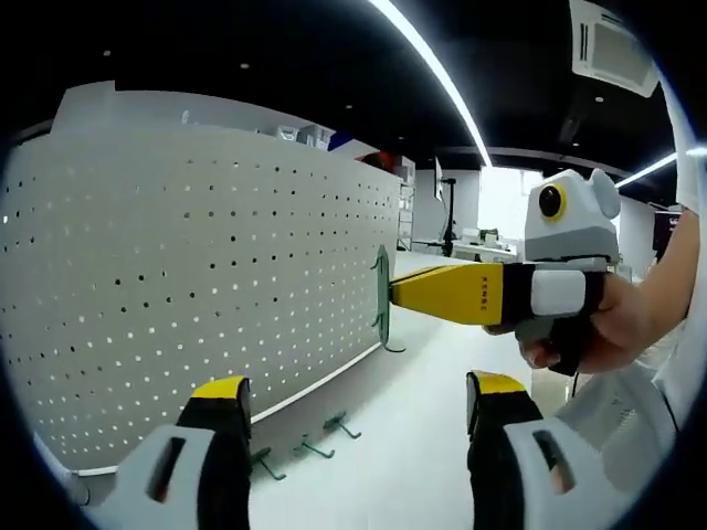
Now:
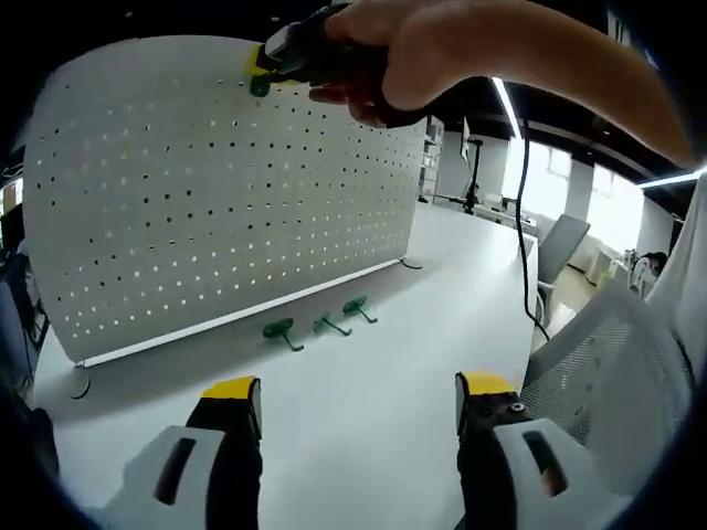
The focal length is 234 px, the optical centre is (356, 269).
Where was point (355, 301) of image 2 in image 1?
[334, 418]
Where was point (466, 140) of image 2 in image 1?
[439, 181]
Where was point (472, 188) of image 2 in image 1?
[449, 227]
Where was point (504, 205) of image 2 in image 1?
[482, 238]
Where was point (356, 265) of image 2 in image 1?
[333, 365]
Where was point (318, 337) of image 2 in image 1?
[300, 463]
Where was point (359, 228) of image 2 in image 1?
[332, 329]
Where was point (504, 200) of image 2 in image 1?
[481, 232]
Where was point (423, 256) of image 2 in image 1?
[406, 334]
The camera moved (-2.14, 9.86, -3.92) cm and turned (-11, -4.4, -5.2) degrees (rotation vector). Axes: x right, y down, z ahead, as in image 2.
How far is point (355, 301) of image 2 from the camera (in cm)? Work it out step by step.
Same point in image 1: (334, 418)
Lens distortion: too large to triangulate
Depth by eye: about 35.2 cm
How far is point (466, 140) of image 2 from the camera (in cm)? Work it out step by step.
Same point in image 1: (439, 181)
Lens distortion: too large to triangulate
Depth by eye: about 168.4 cm
